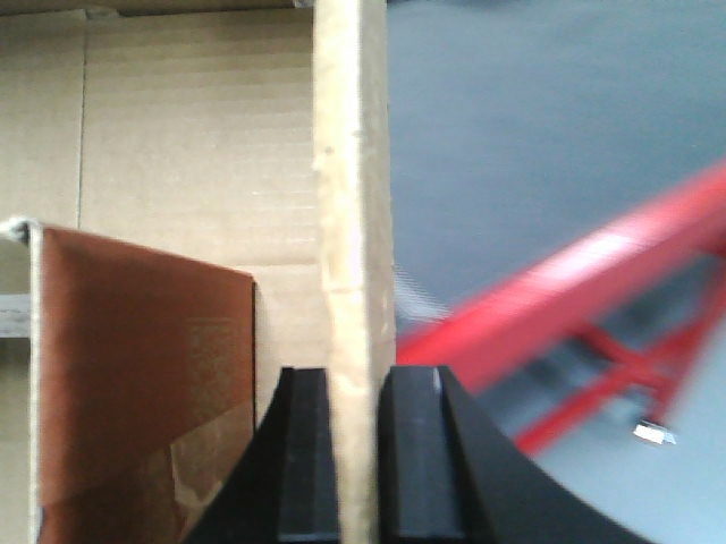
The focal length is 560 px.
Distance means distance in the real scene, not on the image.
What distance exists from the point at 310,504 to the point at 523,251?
0.541m

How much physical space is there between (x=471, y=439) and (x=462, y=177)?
61.5 centimetres

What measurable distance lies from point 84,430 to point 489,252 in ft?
1.610

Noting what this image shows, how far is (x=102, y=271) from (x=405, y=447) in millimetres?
96

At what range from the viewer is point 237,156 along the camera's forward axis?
28.8cm

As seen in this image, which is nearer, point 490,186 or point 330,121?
point 330,121

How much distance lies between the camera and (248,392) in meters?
0.263

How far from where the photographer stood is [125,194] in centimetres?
29.0

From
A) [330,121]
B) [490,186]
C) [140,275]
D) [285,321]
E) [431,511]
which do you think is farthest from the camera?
[490,186]

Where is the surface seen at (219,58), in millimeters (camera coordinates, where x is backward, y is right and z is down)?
(-291, -73, -100)

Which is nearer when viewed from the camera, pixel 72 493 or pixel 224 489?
pixel 224 489

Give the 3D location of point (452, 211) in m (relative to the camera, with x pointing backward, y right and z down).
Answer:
(-0.634, 0.100, -0.047)

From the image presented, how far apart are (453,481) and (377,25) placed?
93mm

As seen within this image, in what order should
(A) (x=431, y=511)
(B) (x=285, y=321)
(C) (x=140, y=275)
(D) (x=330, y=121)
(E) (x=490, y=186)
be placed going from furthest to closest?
(E) (x=490, y=186) > (B) (x=285, y=321) > (C) (x=140, y=275) > (D) (x=330, y=121) > (A) (x=431, y=511)

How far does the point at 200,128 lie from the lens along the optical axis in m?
0.291

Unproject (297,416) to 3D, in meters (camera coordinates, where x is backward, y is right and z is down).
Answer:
(-0.093, -0.011, 0.027)

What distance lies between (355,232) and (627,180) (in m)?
0.649

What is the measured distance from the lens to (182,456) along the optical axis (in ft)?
0.620

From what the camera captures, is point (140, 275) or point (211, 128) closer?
point (140, 275)

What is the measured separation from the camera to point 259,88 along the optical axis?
28.9 centimetres

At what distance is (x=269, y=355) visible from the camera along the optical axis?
0.274 metres

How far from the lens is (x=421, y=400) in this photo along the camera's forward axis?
0.097 metres

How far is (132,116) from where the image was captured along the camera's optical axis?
294 mm
